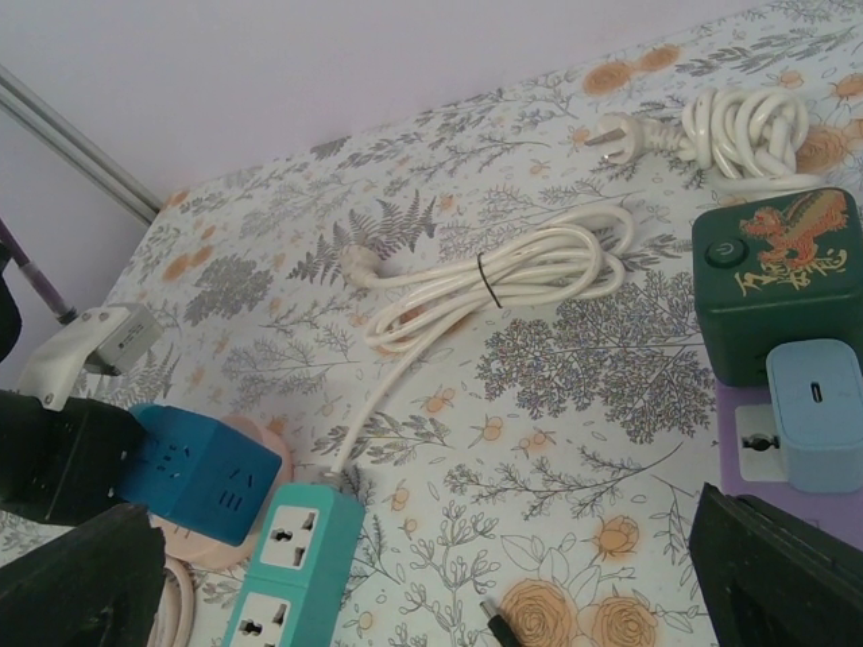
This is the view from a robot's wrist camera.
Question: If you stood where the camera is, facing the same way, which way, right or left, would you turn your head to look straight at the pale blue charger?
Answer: right

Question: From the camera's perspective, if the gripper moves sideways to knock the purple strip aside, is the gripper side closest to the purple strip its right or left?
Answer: right

